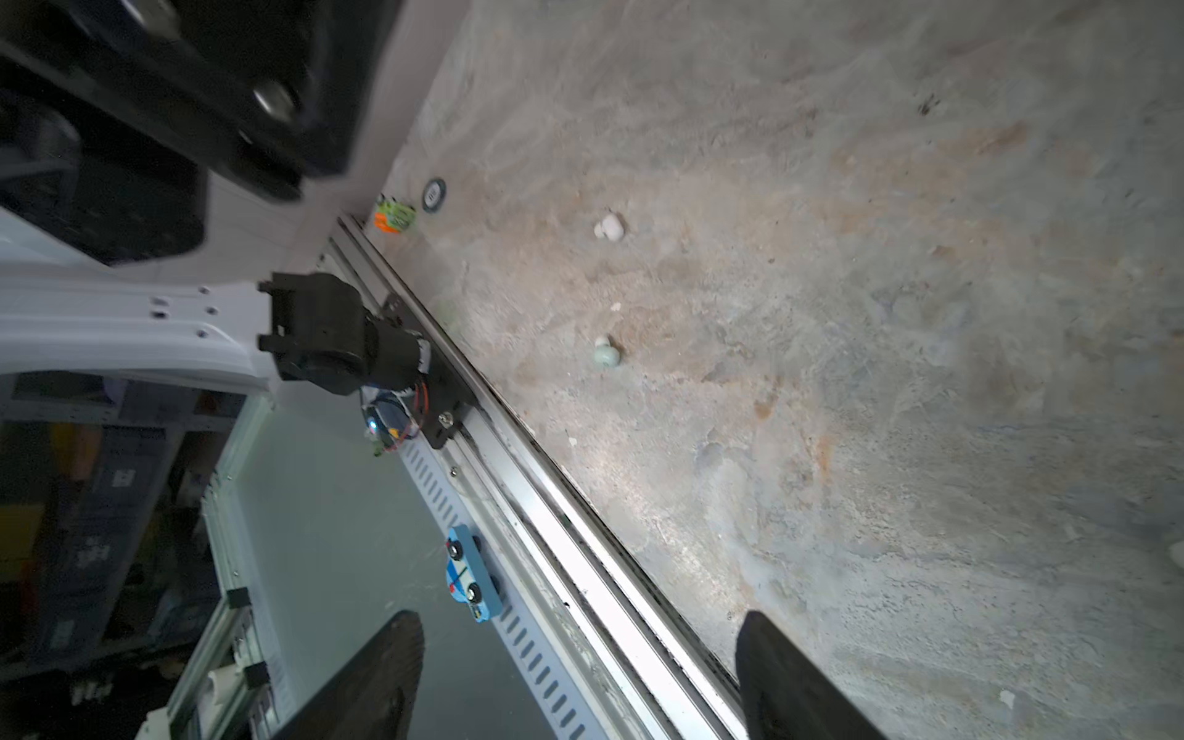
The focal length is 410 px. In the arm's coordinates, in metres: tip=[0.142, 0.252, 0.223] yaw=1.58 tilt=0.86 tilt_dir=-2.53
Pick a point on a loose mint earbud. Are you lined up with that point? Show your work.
Loose mint earbud: pixel (605, 353)
Spot straight below the gripper: (754, 539)
Offset right in the picture ≈ -0.103 m
Offset up in the picture ≈ 0.131 m
Picture right, in the arm's axes = (cos(yaw), sin(yaw)) = (cos(1.58), sin(1.58)) = (-0.009, 1.000)
Picture up, in the arm's axes = (-sin(yaw), cos(yaw)) = (-1.000, -0.009)
Move = offset right × picture right + offset up × picture up = -0.103 × (-0.009, 1.000) + 0.131 × (-1.000, -0.009) = (-0.130, -0.104) m
Target = tip + move = (0.142, 0.252) + (-0.130, -0.104) = (0.012, 0.148) m
Length of the move = √((-0.130)² + (-0.104)²) = 0.166 m
Lined up (within 0.02 m)? 0.166 ≥ 0.02, so no
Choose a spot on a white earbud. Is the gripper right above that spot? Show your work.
White earbud: pixel (608, 226)
Spot straight below the gripper: (754, 539)
Offset right in the picture ≈ -0.095 m
Offset up in the picture ≈ 0.233 m
Picture right, in the arm's axes = (cos(yaw), sin(yaw)) = (cos(1.58), sin(1.58)) = (-0.009, 1.000)
Picture up, in the arm's axes = (-sin(yaw), cos(yaw)) = (-1.000, -0.009)
Move = offset right × picture right + offset up × picture up = -0.095 × (-0.009, 1.000) + 0.233 × (-1.000, -0.009) = (-0.232, -0.097) m
Target = tip + move = (0.142, 0.252) + (-0.232, -0.097) = (-0.090, 0.155) m
Length of the move = √((-0.232)² + (-0.097)²) = 0.251 m
Lined up (within 0.02 m)? 0.251 ≥ 0.02, so no
